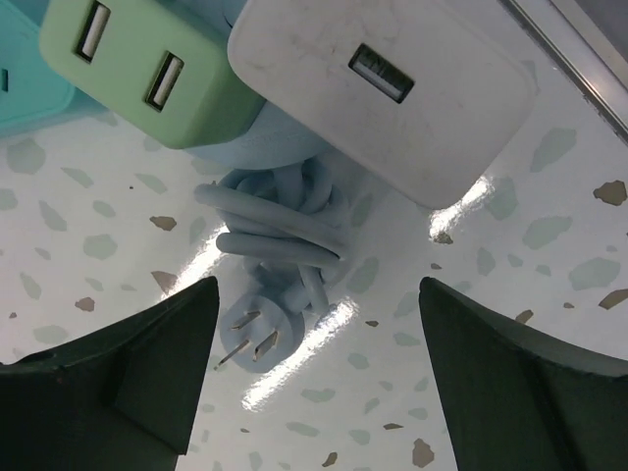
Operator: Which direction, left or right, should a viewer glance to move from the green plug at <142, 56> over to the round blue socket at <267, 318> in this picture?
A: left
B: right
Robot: B
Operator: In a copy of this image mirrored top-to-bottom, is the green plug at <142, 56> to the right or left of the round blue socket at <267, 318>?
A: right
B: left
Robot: B
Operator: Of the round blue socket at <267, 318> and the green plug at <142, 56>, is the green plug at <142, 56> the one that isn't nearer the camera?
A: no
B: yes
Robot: A
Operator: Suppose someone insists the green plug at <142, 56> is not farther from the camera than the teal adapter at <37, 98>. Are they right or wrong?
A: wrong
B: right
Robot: B
